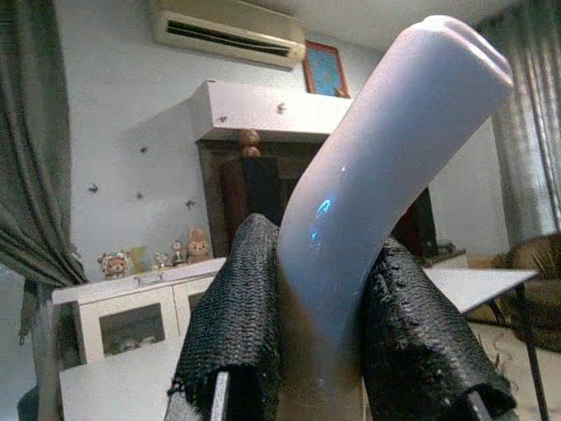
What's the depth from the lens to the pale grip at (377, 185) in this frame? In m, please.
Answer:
The pale grip at (377, 185) sits about 0.069m away.
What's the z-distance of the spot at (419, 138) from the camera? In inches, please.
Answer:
Close to 2.7in.
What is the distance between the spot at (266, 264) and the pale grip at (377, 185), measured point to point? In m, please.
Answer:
About 0.027m apart.
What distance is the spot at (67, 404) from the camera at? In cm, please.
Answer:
Its depth is about 81.4cm.
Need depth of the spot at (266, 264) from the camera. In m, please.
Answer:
About 0.074m.
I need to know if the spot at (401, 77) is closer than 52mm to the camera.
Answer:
No.
